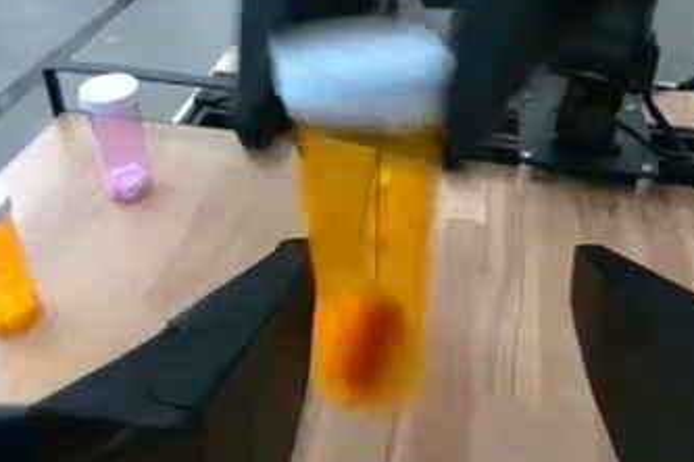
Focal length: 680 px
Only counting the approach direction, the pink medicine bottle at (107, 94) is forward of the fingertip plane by 21.7 cm.
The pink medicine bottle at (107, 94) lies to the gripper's left.
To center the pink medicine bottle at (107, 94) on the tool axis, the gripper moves 14.9 cm to the left and 2.5 cm down.
